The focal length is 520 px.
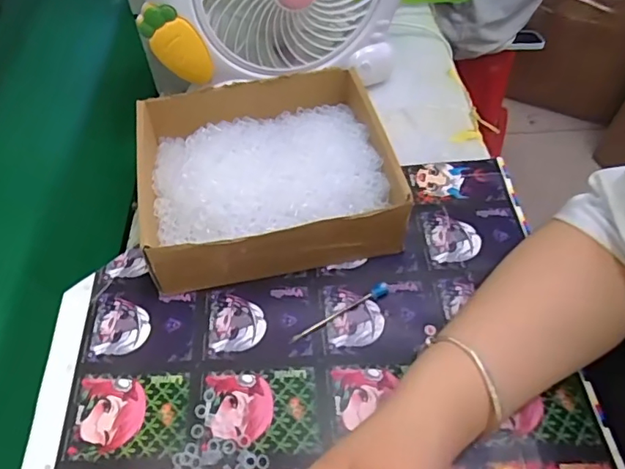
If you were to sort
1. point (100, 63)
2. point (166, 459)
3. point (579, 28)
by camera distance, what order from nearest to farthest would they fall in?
point (166, 459)
point (100, 63)
point (579, 28)

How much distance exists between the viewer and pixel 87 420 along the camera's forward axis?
1.220 ft

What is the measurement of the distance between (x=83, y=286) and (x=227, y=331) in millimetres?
128

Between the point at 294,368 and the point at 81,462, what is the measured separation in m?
0.158

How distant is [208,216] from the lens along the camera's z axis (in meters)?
0.419

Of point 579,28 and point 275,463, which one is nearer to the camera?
point 275,463

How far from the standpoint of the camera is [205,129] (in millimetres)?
487

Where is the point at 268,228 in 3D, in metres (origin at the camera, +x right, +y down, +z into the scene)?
(-0.036, -0.006, 0.419)

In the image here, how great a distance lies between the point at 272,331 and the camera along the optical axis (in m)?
0.416

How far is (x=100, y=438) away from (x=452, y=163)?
374 millimetres

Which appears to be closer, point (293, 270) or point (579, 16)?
point (293, 270)

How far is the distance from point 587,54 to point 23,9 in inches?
49.14

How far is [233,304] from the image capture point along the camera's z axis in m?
0.426

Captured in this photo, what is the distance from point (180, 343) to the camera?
0.407 m

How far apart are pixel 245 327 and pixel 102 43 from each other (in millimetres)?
454

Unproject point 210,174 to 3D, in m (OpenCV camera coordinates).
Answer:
(-0.088, -0.052, 0.437)

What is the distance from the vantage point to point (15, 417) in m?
0.700

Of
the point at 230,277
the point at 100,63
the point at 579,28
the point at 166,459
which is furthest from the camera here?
the point at 579,28

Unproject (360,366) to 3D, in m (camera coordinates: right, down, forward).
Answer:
(0.034, 0.094, 0.399)

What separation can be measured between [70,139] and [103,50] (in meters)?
0.125

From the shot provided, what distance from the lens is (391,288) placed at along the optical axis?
435 mm

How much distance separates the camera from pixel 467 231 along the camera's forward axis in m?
0.461

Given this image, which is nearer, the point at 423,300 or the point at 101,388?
the point at 101,388
